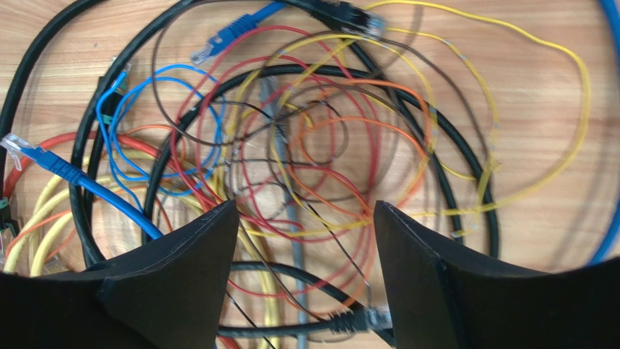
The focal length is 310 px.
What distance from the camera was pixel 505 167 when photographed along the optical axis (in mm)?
193

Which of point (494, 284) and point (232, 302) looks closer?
point (494, 284)

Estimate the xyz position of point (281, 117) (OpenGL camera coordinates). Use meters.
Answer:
(-0.016, 0.035, -0.198)

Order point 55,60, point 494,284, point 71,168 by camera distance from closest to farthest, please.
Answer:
point 494,284 → point 71,168 → point 55,60

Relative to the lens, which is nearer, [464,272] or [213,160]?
[464,272]

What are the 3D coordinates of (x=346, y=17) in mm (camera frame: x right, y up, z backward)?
(23, 90, -179)

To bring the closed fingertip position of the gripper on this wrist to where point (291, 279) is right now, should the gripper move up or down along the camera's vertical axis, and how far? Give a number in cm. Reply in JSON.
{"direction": "down", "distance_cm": 5.5}

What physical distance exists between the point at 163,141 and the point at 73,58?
8.6 centimetres

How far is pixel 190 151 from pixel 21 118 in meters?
0.129

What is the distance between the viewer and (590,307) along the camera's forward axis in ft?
0.125

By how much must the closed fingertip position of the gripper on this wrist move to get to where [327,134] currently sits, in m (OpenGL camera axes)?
(0.015, 0.042, -0.052)

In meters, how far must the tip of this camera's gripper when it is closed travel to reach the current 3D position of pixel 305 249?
0.069

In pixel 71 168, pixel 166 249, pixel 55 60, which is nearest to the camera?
pixel 166 249

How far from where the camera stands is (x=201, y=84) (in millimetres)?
197

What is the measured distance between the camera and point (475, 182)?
0.194 m

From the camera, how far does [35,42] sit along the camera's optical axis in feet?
0.674

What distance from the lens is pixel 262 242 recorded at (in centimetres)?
21.2

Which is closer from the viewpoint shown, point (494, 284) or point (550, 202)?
point (494, 284)

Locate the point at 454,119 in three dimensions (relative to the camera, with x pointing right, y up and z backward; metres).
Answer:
(0.092, 0.033, -0.193)

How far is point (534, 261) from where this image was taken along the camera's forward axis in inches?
7.72

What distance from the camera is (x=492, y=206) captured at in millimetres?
191

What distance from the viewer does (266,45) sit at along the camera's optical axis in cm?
19.9

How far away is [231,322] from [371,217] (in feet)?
0.403

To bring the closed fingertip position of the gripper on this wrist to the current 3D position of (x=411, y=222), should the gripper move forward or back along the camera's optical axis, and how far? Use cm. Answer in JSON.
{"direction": "back", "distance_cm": 3.8}

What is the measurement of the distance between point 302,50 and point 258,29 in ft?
0.097

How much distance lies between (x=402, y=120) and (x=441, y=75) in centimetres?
3.6

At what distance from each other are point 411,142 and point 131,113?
188mm
